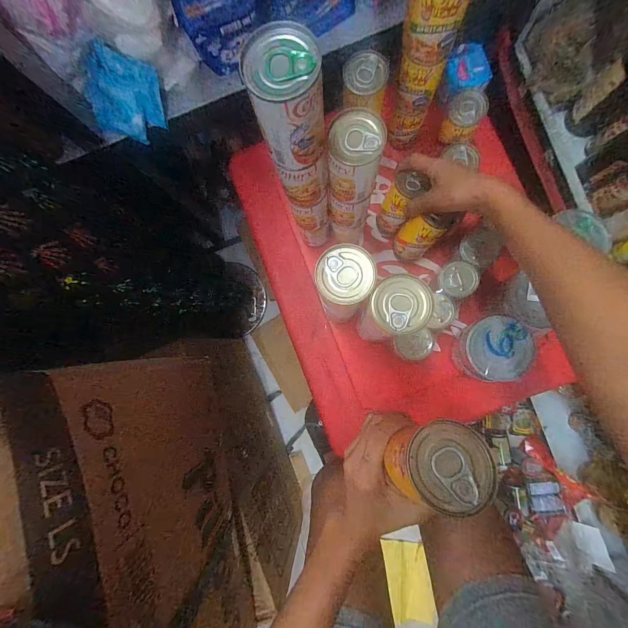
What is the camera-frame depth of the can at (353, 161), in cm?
30.2
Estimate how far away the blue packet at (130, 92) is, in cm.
43.6
